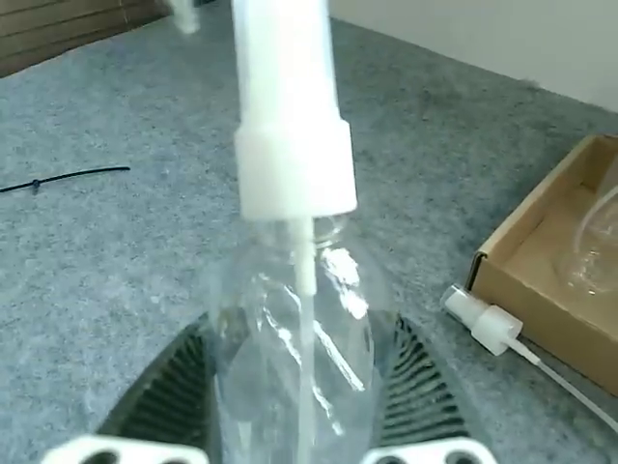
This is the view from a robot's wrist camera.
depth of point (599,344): 20.6 centimeters
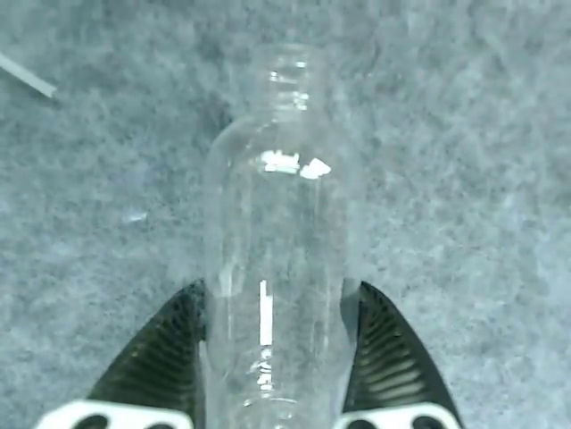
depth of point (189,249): 12.7 centimeters
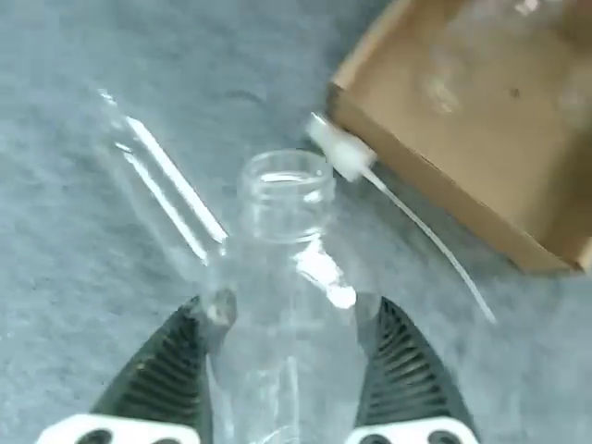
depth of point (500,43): 27.0 centimeters
